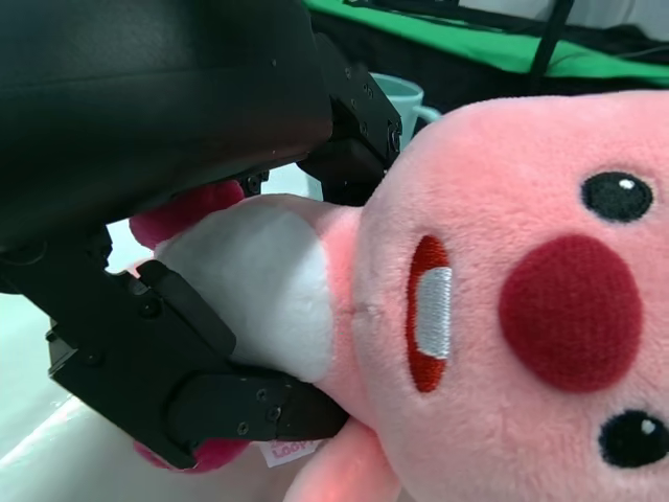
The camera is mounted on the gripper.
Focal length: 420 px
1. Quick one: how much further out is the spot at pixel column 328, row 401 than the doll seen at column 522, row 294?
3.6cm
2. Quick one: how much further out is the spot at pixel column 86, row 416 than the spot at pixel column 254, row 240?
7.0cm
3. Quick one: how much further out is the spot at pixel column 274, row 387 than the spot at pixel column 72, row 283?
2.3cm
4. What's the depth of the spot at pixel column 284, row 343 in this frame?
8.9cm
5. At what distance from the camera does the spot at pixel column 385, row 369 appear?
7.6cm
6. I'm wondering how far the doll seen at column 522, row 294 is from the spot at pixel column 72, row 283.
7.5cm
